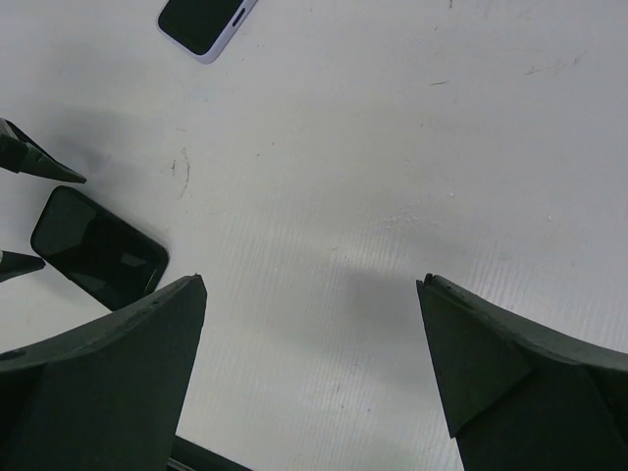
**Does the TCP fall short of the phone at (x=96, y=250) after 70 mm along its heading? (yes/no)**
Yes.

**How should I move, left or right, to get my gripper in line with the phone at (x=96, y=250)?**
left

